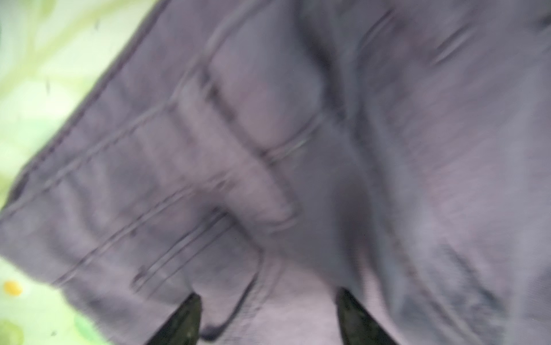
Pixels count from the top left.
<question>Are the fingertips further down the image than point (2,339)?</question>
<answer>no</answer>
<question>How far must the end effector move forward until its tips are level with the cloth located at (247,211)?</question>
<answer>about 0.7 inches</answer>
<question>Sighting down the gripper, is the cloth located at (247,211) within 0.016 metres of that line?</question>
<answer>no</answer>
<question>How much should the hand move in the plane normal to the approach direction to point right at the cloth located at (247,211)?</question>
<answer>0.4 inches to the left and 1.4 inches up</answer>
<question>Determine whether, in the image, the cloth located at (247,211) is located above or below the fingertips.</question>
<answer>above</answer>
